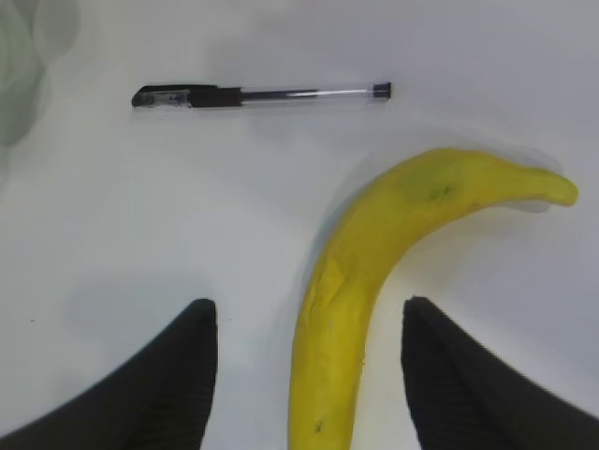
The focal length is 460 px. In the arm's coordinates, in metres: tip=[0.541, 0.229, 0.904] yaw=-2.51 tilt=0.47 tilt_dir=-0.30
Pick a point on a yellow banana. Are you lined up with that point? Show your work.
Yellow banana: at (374, 254)
Where the gripper would land: (364, 281)
Gap right in the picture ≈ 0.004 m
Gap up in the picture ≈ 0.013 m
Picture right, in the arm's axes = (cos(yaw), sin(yaw)) = (cos(-2.51), sin(-2.51)) = (-0.807, -0.590)
Picture up, in the arm's axes = (-sin(yaw), cos(yaw)) = (0.590, -0.807)
Move = gap right × picture right + gap up × picture up = 0.004 × (-0.807, -0.590) + 0.013 × (0.590, -0.807) = (0.004, -0.013) m
Target = tip + move = (0.541, 0.229) + (0.004, -0.013) = (0.545, 0.216) m
Length of the move = √(0.004² + (-0.013)²) = 0.014 m
Lined up (within 0.02 m)? 0.014 < 0.02, so yes
